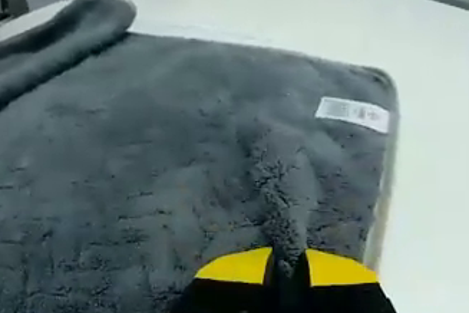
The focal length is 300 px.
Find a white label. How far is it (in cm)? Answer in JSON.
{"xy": [354, 114], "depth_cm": 21.4}
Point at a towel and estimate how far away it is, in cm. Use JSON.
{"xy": [132, 157], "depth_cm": 16.9}
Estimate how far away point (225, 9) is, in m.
0.487
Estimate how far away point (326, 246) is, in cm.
12.0
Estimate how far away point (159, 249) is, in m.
0.120
